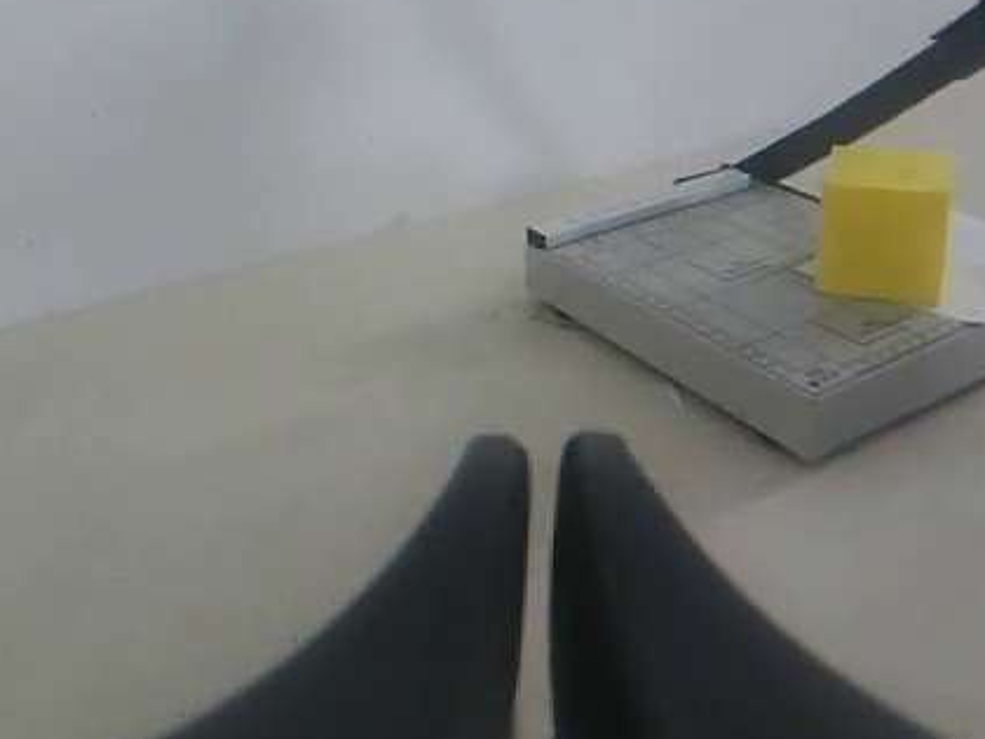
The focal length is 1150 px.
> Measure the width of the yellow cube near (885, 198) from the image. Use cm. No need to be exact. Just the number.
6
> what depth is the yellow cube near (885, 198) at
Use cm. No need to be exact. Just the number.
56
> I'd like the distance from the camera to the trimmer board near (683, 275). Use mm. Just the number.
613
